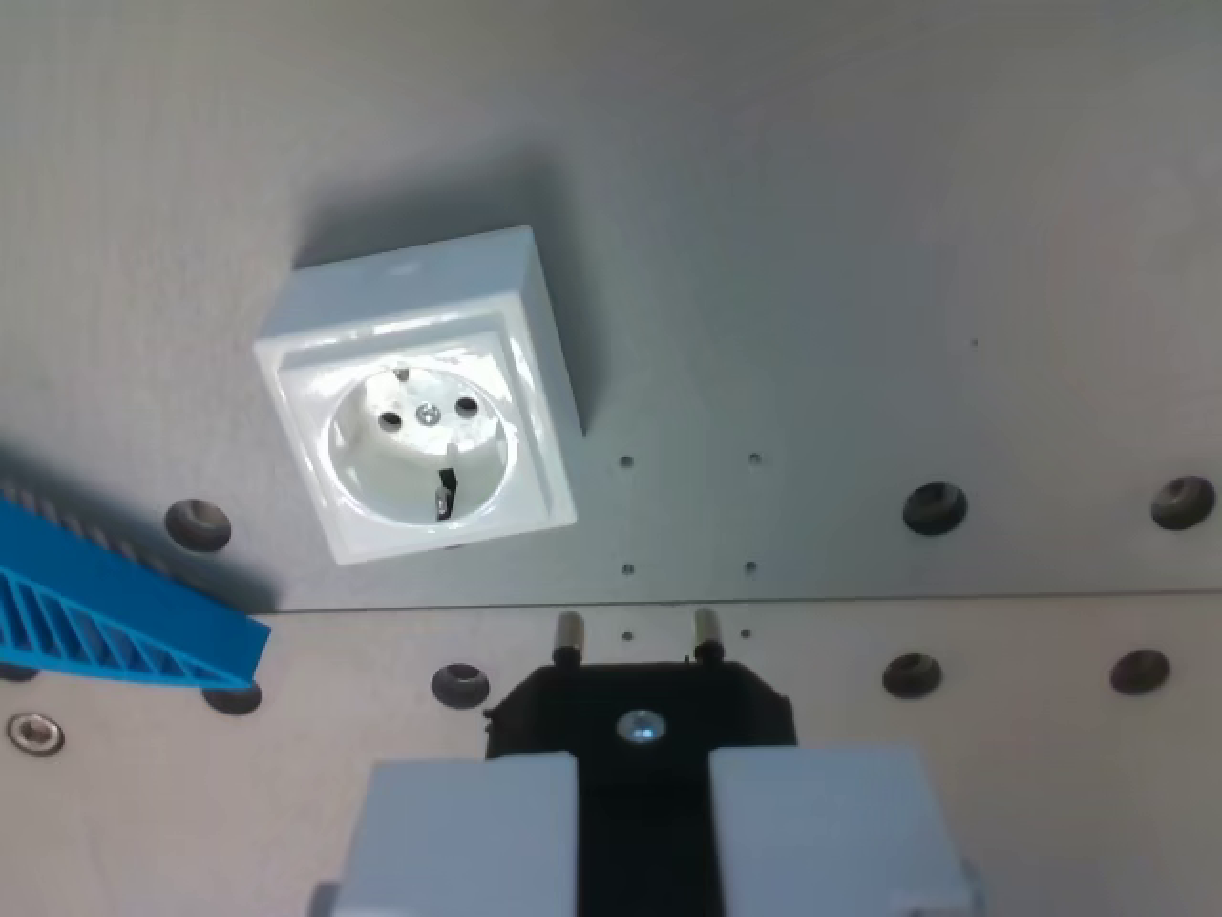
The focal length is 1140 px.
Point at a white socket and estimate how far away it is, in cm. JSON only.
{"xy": [413, 362], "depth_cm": 25.4}
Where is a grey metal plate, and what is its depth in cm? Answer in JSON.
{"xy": [881, 247], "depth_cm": 29.5}
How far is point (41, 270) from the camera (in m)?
0.295
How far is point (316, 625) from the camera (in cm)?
35.0
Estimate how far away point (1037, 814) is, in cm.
39.3
